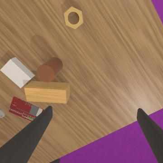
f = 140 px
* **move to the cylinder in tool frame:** 3 in to the left, 1 in up and 4 in forward.
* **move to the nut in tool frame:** 2 in to the left, 5 in up and 5 in forward.
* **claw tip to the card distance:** 11 in.
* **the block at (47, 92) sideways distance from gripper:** 4 in to the left.
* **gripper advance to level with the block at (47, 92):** 5 in.
